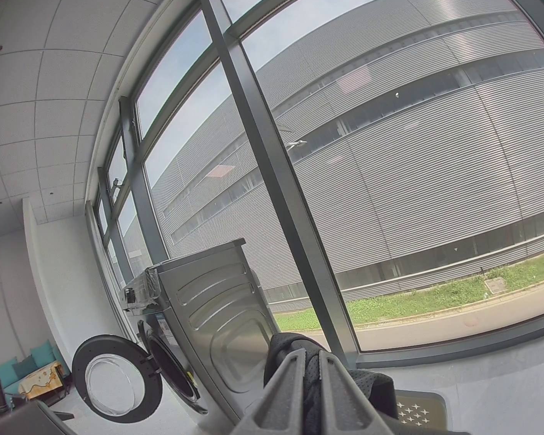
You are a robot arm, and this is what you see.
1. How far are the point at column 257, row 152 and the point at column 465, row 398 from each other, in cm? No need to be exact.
129 cm
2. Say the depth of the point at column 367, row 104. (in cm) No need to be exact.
71 cm
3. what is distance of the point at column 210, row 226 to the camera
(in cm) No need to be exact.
136 cm
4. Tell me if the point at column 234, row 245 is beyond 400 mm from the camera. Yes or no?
yes
